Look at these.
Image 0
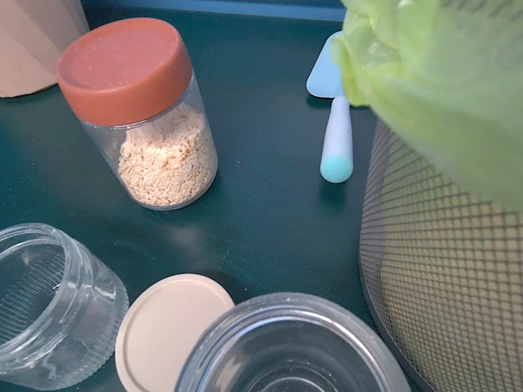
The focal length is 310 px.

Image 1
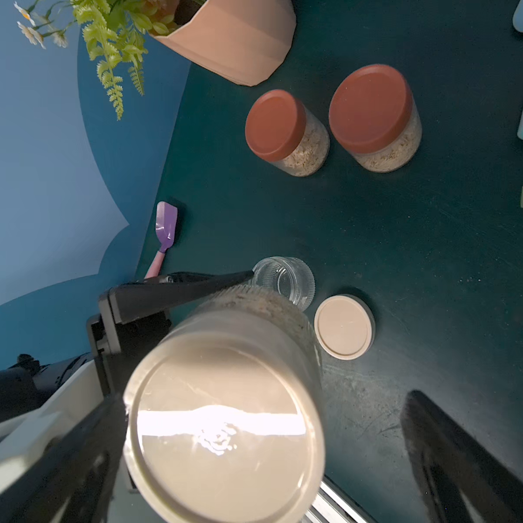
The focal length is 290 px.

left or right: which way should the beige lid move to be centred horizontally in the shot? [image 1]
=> Left
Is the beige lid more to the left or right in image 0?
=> Left
